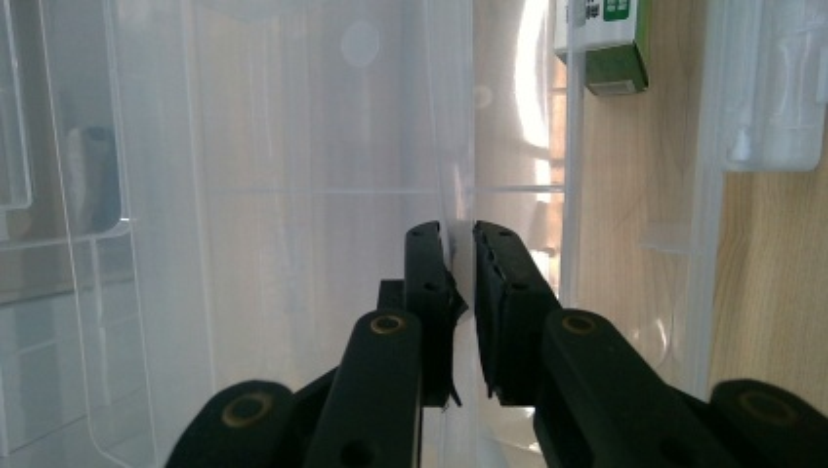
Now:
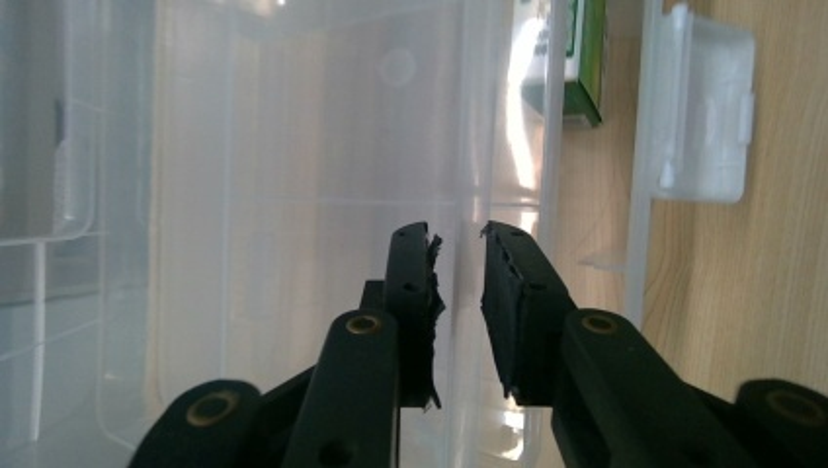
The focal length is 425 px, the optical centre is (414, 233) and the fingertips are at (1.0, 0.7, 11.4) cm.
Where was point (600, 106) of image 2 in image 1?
[649, 69]
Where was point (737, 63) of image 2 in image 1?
[815, 9]
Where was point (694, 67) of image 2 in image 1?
[767, 19]
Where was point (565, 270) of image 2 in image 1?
[609, 247]
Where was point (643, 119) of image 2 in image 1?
[711, 85]
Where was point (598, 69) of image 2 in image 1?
[648, 28]
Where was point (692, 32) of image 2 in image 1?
out of view
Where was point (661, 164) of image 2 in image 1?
[734, 134]
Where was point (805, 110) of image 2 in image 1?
out of view
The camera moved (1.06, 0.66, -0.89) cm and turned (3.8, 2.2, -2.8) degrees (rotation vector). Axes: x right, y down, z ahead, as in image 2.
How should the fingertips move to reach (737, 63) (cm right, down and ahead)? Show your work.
Same point in image 1: (815, 9)
Lens distortion: small
Without the rotation = (815, 9) rotated by (-3.8, -2.2, 2.8) degrees = (783, 69)
Parallax in x = 783 − 737 = 46 px
Pixels from centre = 783 − 414 = 369 px
Depth = (focal length × move right − pixels from centre × move ahead) ÷ parallax = (425 × 1.06 − 369 × (-0.89)) ÷ 46 = (450.5 − (-328.41)) ÷ 46 = 778.91 ÷ 46 = 16.9 cm
Right of the camera ≈ 13.0 cm
Down from the camera ≈ -6.9 cm
Offset = (right, down, depth) − fingertips = (13.0, -6.9, 16.9) − (1.0, 0.7, 11.4) = (12.0, -7.6, 5.5) cm
Is that point where the fingertips would close? no
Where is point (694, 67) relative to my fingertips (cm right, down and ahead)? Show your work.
Same point in image 1: (767, 19)
Lens distortion: small
Without the rotation = (767, 19) rotated by (-3.8, -2.2, 2.8) degrees = (740, 75)
Parallax in x = 740 − 694 = 46 px
Pixels from centre = 740 − 414 = 326 px
Depth = (focal length × move right − pixels from centre × move ahead) ÷ parallax = (425 × 1.06 − 326 × (-0.89)) ÷ 46 = (450.5 − (-290.14)) ÷ 46 = 740.64 ÷ 46 = 16.1 cm
Right of the camera = (x − centre x) × depth ÷ focal length = (694 − 414) × 16.1 ÷ 425 = 10.6 cm
Down from the camera = (y − centre y) × depth ÷ focal length = (67 − 233) × 16.1 ÷ 425 = -6.3 cm
Offset = (right, down, depth) − fingertips = (10.6, -6.3, 16.1) − (1.0, 0.7, 11.4) = (9.6, -7.0, 4.7) cm
Is that point where the fingertips would close? no
